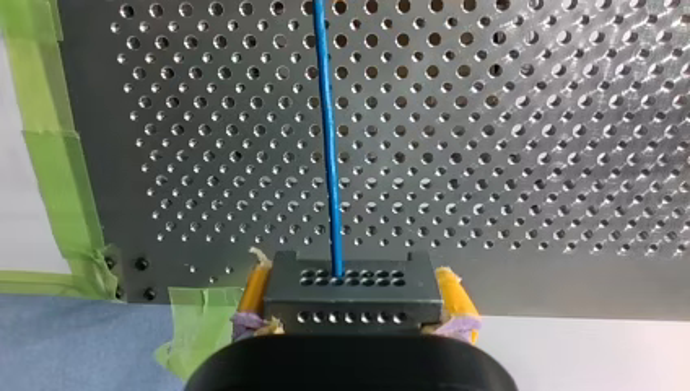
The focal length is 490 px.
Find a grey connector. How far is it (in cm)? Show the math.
Position in the image: (350, 307)
Opposite edges: (266, 293), (438, 295)
Size in the image = sqrt((438 - 266)^2 + (295 - 293)^2) = 172 px
Real size: about 4.0 cm
Depth = focal length * real size / size in the image = 490 * 4.0 / 172 = 11.4 cm
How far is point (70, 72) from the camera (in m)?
0.34
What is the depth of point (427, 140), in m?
0.34
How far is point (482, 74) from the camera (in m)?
0.32
